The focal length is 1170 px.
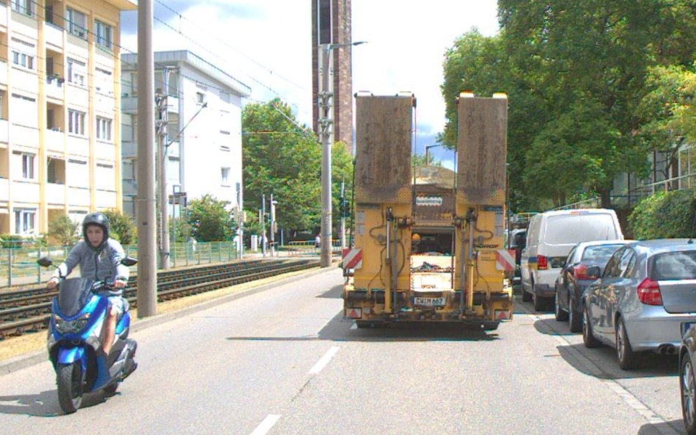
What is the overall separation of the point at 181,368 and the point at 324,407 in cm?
346

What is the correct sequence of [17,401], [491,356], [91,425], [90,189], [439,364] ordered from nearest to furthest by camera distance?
1. [91,425]
2. [17,401]
3. [439,364]
4. [491,356]
5. [90,189]

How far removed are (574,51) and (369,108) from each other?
1169cm

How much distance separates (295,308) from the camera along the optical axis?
24.1 m

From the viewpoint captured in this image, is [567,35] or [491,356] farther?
[567,35]

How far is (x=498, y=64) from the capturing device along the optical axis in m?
31.0

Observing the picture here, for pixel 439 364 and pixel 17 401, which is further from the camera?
pixel 439 364

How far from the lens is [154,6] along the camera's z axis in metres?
22.0

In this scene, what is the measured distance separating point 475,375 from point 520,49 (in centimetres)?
1807

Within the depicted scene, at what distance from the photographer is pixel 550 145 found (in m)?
27.6

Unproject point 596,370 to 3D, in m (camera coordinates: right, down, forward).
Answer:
(2.89, 1.69, 13.43)

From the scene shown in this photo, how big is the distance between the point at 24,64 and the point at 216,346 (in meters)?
46.6

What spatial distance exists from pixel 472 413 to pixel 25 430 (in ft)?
12.1

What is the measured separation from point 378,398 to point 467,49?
67.8 ft

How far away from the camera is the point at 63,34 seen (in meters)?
63.6

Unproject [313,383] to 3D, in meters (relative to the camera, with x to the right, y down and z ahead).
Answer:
(-0.34, 1.64, 12.22)

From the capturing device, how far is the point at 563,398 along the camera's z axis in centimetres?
1103

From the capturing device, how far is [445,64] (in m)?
31.8

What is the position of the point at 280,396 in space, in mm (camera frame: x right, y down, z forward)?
(-628, 1601, 11079)

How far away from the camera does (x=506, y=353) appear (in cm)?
1529

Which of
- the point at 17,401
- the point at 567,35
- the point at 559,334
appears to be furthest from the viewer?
the point at 567,35

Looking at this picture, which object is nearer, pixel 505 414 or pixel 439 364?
pixel 505 414

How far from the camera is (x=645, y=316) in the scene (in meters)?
12.7
